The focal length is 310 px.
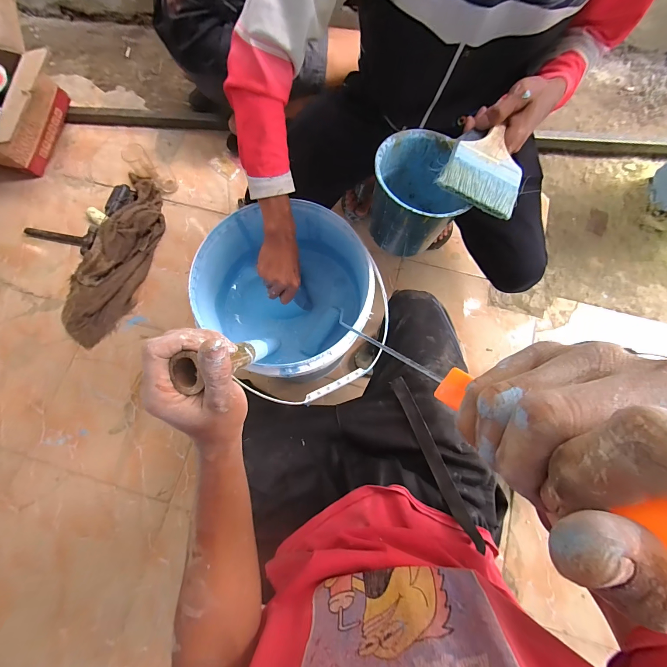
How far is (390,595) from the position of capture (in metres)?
0.32

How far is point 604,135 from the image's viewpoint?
1057 millimetres

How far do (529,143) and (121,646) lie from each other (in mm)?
1421

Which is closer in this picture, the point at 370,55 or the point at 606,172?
the point at 370,55

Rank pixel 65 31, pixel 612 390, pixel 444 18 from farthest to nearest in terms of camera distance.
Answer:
pixel 65 31, pixel 444 18, pixel 612 390

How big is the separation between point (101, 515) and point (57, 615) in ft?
0.76

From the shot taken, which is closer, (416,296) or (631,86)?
(416,296)

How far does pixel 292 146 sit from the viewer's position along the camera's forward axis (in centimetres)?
72.6

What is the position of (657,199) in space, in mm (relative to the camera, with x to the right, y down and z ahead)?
(1014, -418, 964)

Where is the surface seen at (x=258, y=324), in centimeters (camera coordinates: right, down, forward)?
(-15.5, -2.0, 63.8)

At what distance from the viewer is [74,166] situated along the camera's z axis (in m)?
1.00

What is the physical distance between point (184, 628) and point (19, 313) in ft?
3.37

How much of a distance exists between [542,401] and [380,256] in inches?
33.00

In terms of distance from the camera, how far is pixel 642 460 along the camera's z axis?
0.09m

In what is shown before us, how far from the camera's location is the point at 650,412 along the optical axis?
86mm

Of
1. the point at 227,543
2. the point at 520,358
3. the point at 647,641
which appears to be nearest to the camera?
the point at 520,358

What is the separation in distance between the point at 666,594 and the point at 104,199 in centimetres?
130.4

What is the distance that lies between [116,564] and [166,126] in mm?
1290

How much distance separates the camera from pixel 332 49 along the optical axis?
76.7cm

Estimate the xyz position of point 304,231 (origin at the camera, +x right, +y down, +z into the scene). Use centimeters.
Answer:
(-5.7, -20.5, 61.5)

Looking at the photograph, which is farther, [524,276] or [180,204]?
[180,204]

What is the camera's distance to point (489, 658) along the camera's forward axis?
9.05 inches

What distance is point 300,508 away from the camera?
0.49m
